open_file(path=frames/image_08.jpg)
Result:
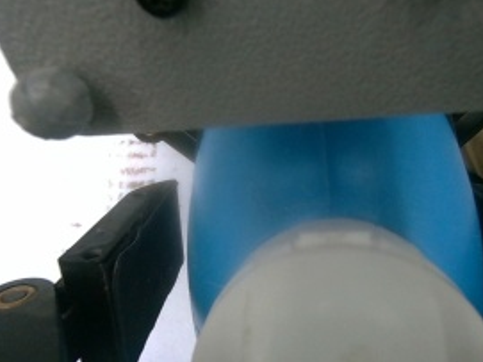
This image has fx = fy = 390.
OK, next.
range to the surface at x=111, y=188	327mm
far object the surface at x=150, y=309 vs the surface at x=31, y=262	the surface at x=31, y=262
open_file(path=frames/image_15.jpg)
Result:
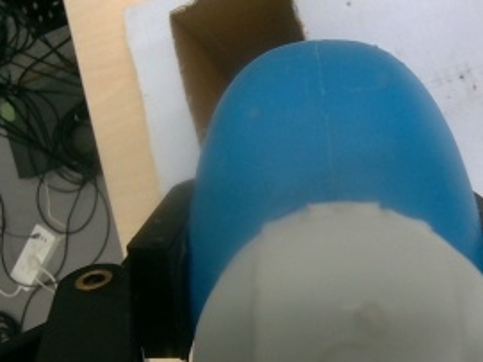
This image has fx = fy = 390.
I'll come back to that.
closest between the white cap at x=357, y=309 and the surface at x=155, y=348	the white cap at x=357, y=309
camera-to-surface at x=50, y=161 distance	1328mm
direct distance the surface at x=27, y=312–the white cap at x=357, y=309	1599mm
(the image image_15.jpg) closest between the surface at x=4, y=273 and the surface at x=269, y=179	the surface at x=269, y=179
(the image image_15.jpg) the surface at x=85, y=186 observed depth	1324mm
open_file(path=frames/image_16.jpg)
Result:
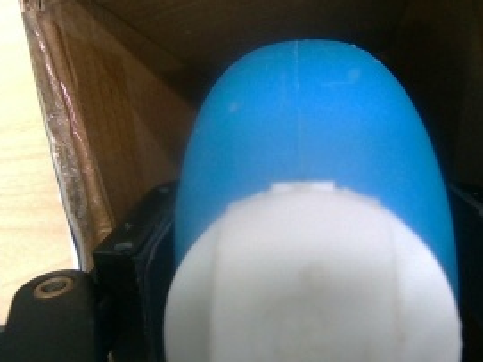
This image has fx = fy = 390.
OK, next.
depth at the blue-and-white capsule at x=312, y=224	58mm
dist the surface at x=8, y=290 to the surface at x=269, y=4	297mm
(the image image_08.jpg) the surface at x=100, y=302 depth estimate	81mm
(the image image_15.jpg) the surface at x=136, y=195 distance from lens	526mm
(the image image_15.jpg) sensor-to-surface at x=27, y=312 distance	1399mm
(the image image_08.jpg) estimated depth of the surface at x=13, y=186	340mm
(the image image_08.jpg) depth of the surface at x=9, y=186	340mm
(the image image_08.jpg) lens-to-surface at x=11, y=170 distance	339mm
